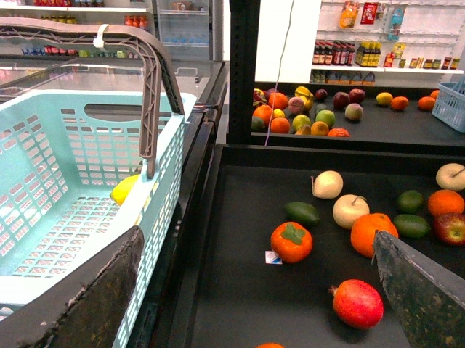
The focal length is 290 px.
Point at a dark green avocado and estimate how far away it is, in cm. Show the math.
Location: (301, 212)
Endpoints: (285, 205), (319, 220)
Size in the image = sqrt((319 - 285)^2 + (220 - 205)^2) = 37 px
Physical size ≈ 9.1 cm
Depth = focal length * physical size / size in the image = 290 * 9.1 / 37 = 71.3 cm
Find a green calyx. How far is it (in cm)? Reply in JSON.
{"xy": [292, 233], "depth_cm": 60.2}
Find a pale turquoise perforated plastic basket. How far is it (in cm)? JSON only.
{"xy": [73, 152], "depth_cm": 51.3}
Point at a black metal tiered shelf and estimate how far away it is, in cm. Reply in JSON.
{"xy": [240, 291], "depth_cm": 55.0}
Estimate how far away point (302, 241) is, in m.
0.59
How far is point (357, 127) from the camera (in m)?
1.28
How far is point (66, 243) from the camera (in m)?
0.43
